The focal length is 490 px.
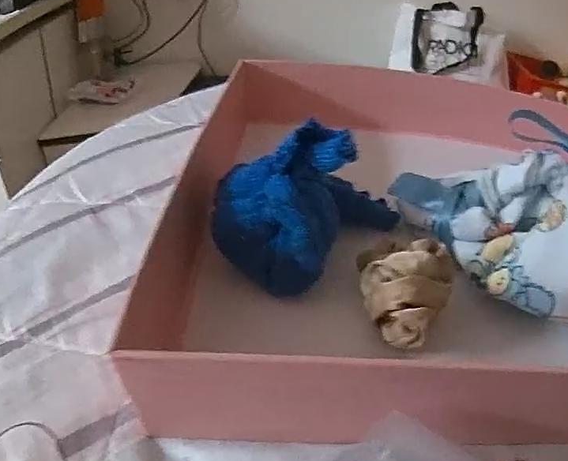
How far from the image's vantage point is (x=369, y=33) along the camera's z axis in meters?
1.32

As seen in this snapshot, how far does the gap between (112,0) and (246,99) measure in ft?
3.86

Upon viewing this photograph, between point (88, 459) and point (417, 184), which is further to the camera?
point (417, 184)

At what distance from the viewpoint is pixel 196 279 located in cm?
23.0

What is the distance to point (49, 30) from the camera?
1.08 m

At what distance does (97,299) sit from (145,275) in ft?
0.22

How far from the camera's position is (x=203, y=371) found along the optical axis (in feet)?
0.47

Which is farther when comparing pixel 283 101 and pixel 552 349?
pixel 283 101

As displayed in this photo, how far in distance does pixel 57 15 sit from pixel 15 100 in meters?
0.28

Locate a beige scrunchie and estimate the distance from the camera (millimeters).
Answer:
[404, 294], 181 millimeters

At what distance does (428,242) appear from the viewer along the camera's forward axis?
19.9 cm

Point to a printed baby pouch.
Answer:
(558,254)

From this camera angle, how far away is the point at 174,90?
123.6 cm

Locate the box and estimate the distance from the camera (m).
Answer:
[400,396], 0.146 m

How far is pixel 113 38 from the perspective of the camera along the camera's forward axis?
132.1 cm

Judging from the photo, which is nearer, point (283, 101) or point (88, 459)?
point (88, 459)

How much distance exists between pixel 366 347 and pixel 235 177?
0.318 feet

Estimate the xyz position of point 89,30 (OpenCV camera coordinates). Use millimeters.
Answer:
(-537, -576, 1204)

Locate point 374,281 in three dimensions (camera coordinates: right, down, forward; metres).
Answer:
(0.036, 0.020, 0.196)

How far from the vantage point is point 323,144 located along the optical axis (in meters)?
0.20
